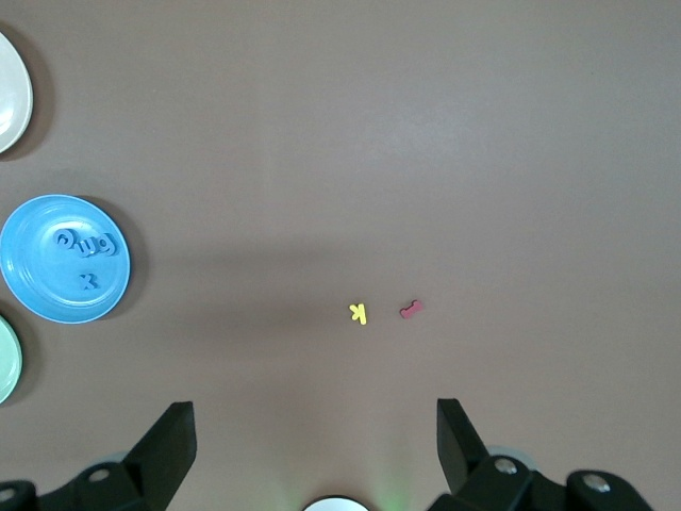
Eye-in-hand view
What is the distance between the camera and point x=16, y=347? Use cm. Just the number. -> 65.3
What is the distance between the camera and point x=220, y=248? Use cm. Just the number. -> 63.3
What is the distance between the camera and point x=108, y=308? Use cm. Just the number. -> 62.8
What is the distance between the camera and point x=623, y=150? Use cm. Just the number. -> 59.3
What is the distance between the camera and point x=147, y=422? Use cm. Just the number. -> 68.8
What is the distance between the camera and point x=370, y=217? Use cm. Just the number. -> 62.0
